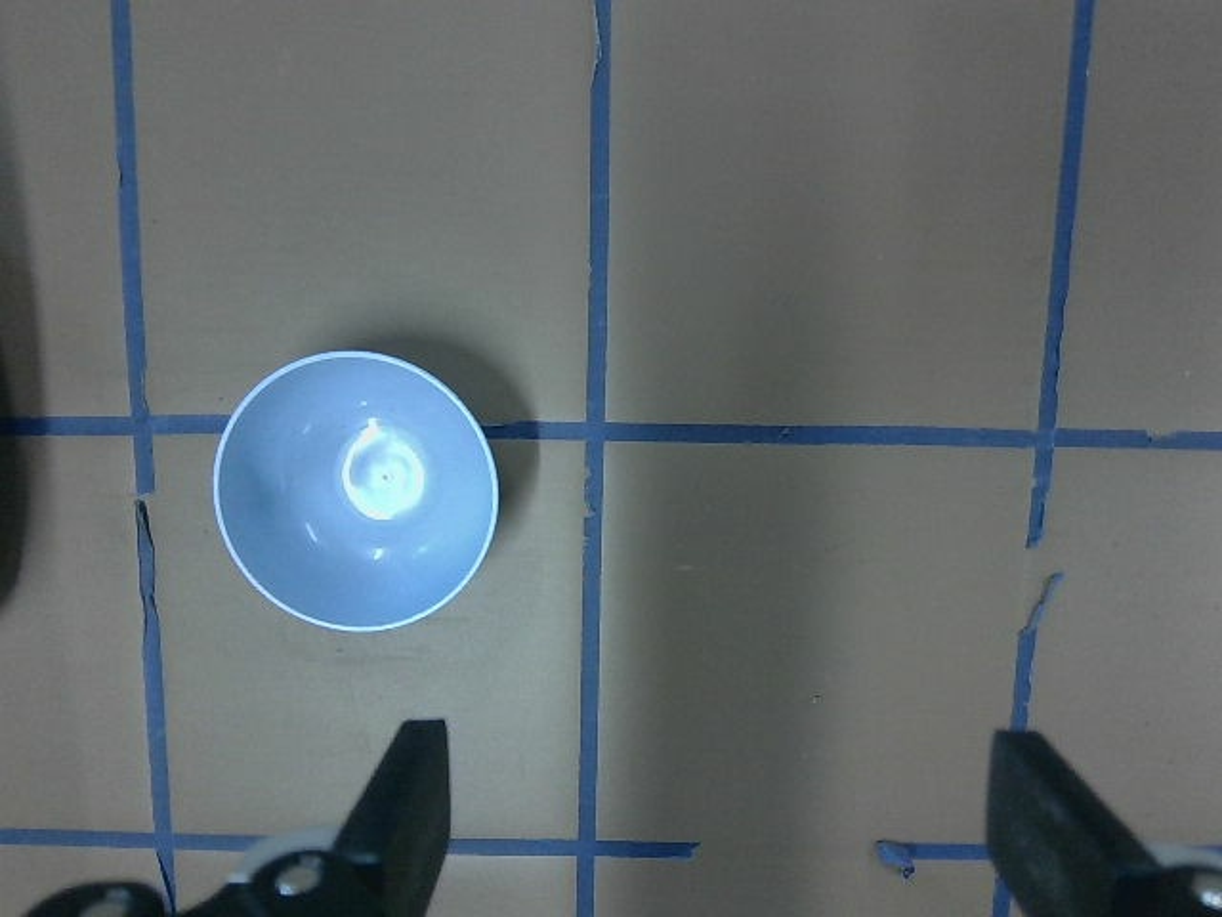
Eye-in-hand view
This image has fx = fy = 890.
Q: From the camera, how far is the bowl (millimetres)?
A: 471
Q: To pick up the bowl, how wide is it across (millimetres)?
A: 134
